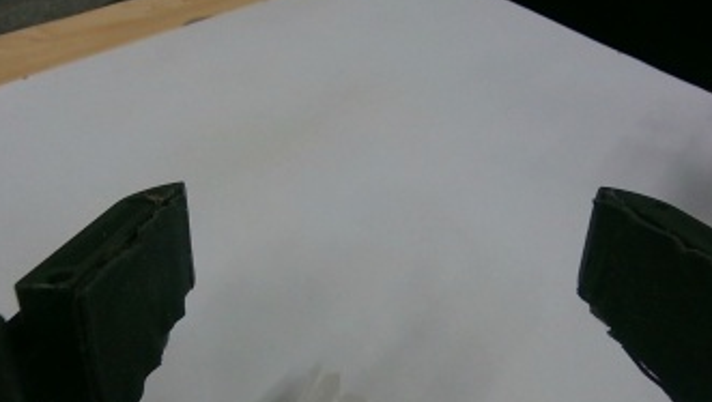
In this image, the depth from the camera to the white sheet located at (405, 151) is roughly 29.8 cm.
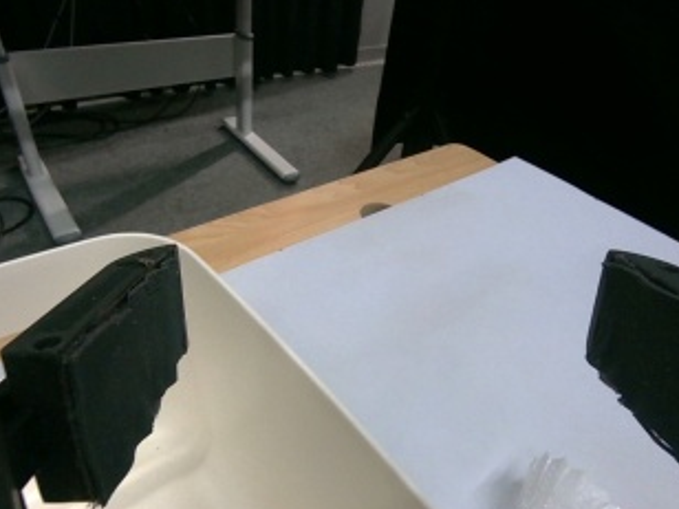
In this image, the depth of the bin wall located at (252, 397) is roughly 21.9 cm.
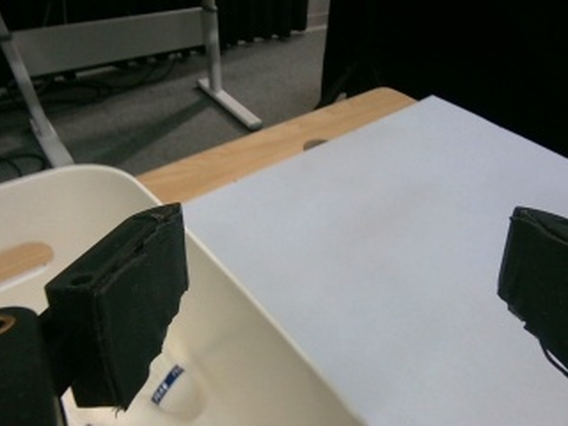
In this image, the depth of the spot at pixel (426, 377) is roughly 28.4 cm.
